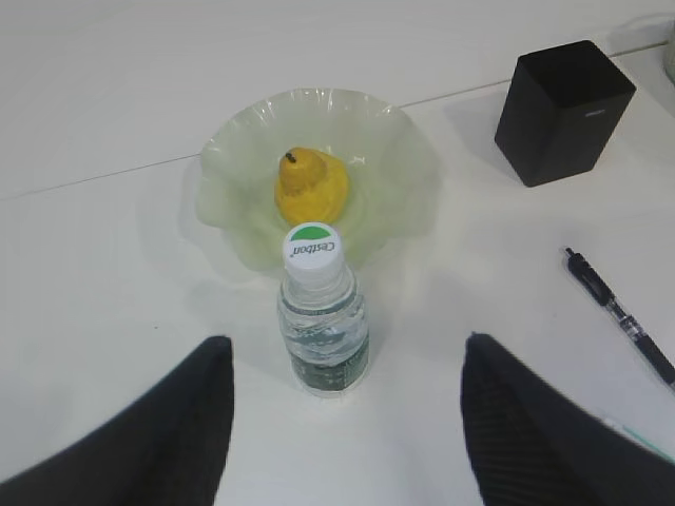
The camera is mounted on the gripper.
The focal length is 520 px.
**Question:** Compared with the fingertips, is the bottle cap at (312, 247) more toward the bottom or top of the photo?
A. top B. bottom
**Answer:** A. top

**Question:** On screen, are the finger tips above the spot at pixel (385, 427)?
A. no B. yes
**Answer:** B. yes

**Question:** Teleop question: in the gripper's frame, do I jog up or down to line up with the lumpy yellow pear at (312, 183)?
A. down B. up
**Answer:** A. down

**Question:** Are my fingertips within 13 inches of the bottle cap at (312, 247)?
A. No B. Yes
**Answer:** B. Yes

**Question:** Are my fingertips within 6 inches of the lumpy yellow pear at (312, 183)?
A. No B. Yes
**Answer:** A. No

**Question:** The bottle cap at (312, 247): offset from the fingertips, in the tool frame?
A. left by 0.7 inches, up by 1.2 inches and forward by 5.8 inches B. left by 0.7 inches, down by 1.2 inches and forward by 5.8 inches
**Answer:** B. left by 0.7 inches, down by 1.2 inches and forward by 5.8 inches

